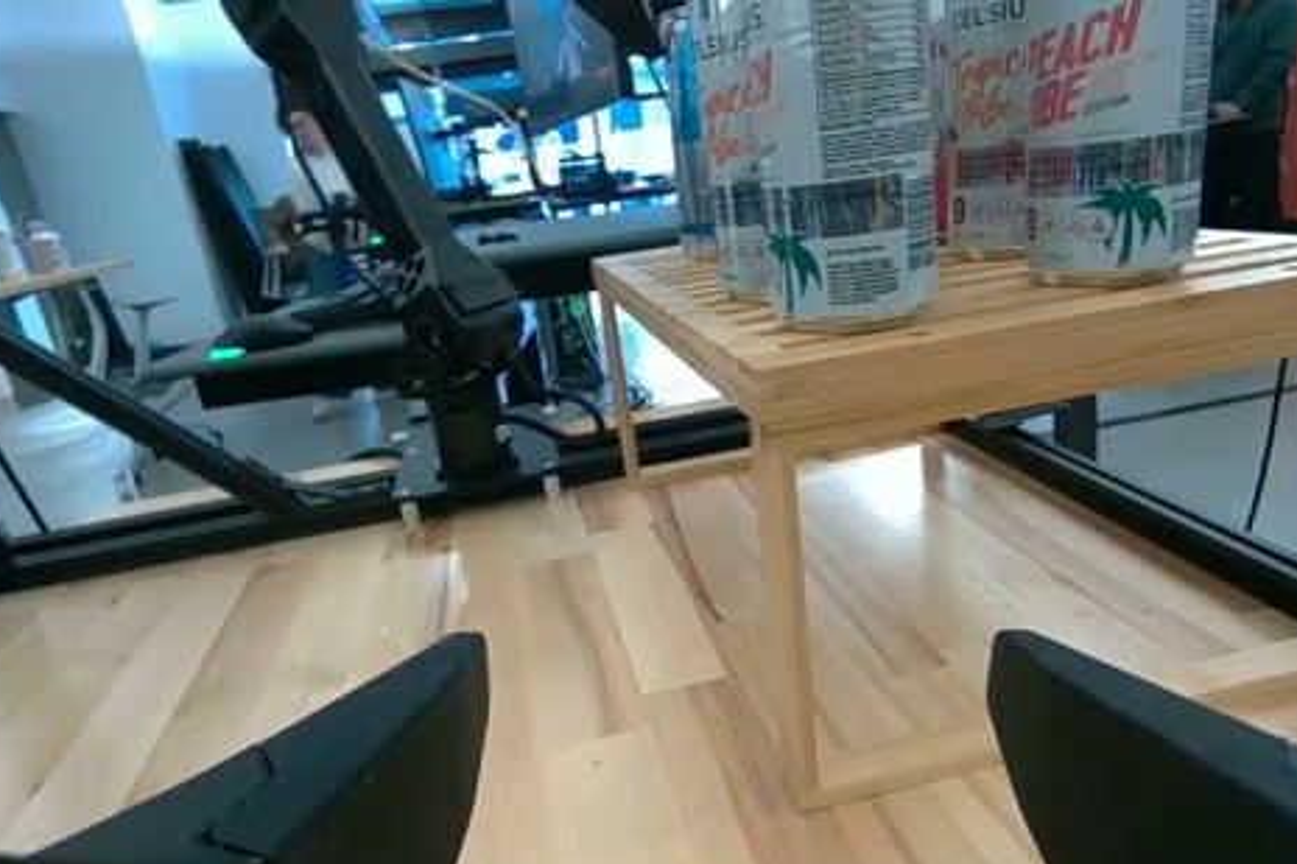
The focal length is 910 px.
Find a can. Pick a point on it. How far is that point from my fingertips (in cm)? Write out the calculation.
Where the fingertips would meet: pixel (748, 662), depth ≈ 10.9 cm
Can: pixel (1122, 51), depth ≈ 28.4 cm
Ahead = object depth − fingertip depth = 28.4 − 10.9 = 17.5 cm
Right of the fingertips ≈ 13.6 cm
Down from the fingertips ≈ -16.3 cm
Straight-line distance = √(ahead² + right² + down²) = √(17.5² + 13.6² + (-16.3)²) = 27.5 cm
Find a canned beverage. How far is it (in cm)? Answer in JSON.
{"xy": [985, 40], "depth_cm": 36.7}
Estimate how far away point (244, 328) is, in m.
1.138
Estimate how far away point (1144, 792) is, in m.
0.077
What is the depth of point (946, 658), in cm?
41.6
